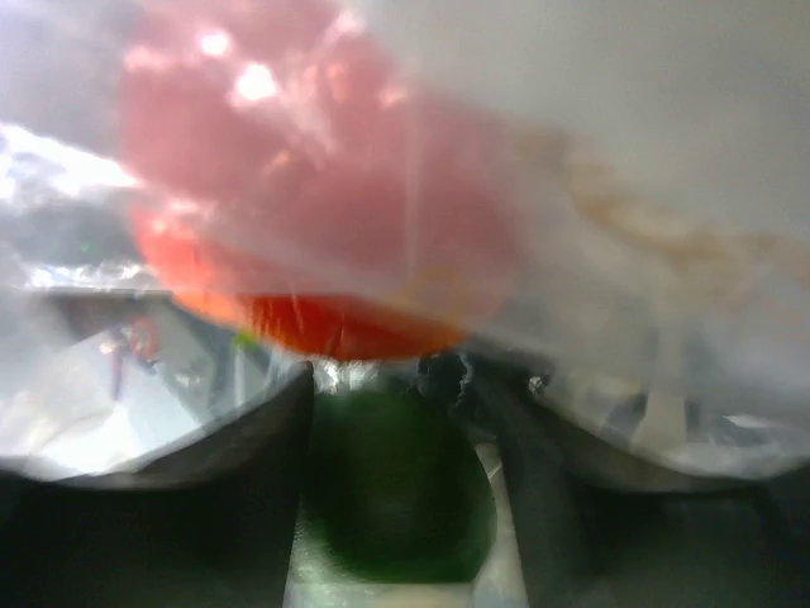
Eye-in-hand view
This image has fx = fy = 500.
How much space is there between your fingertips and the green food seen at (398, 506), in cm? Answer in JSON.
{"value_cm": 4.5}
